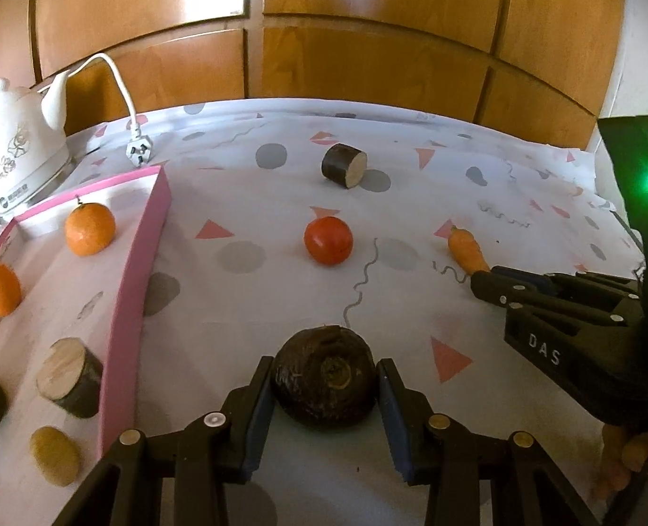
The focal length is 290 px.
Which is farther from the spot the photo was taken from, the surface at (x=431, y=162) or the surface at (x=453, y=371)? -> surface at (x=431, y=162)
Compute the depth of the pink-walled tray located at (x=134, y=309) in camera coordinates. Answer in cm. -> 12.0
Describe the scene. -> A black gripper holds a dark round object over a table covered with a white cloth patterned with triangles, dots and squiggles. Various produce items are spread on the cloth and in a tray at the left, with a white kettle behind. Another black gripper reaches in from the right, in front of a wooden panel backdrop.
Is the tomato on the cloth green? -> No, the tomato on the cloth is red.
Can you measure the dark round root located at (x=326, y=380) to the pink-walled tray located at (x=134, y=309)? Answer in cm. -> 9.9
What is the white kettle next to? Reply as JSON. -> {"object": "white kettle", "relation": "next to", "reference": "white power plug"}
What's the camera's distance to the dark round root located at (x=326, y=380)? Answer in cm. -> 9.8
